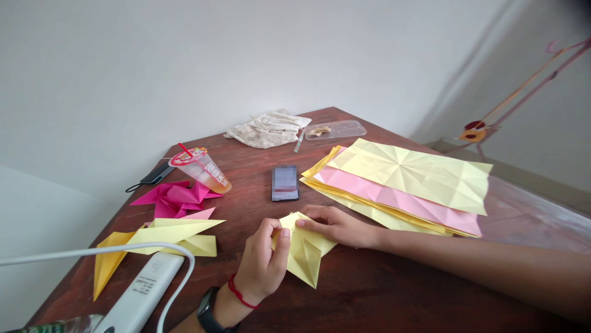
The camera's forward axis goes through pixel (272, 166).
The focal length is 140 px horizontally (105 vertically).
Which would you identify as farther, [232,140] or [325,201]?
[232,140]

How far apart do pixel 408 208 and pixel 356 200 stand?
8.8 centimetres

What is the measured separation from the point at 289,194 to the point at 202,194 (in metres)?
0.228

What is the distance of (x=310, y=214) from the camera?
263mm

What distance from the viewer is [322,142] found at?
53.7 centimetres

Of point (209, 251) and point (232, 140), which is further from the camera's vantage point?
point (232, 140)

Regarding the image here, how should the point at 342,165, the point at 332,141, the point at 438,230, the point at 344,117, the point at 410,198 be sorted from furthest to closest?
1. the point at 344,117
2. the point at 332,141
3. the point at 342,165
4. the point at 410,198
5. the point at 438,230

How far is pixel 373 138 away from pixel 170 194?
698 millimetres

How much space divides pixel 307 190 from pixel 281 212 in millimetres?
99

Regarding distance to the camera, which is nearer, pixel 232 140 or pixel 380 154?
pixel 380 154

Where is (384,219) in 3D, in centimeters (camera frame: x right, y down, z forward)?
(21.6, 13.7, 27.9)

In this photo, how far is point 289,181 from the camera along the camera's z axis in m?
0.398

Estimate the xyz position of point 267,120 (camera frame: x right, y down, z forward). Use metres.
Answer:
(-0.024, -0.284, 0.683)

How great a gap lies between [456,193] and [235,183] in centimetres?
51.4

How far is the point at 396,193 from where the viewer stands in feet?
1.006

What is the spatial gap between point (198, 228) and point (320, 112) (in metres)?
0.822

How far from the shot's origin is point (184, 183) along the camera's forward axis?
452mm

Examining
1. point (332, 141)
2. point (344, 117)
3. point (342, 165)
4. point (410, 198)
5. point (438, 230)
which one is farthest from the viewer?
point (344, 117)

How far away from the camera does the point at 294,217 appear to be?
0.254 m

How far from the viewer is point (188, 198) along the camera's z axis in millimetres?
374

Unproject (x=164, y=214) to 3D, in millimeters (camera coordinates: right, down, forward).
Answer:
(-290, 171, 386)

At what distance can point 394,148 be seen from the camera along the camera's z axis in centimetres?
42.5

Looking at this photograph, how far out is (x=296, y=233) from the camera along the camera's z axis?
0.825 feet
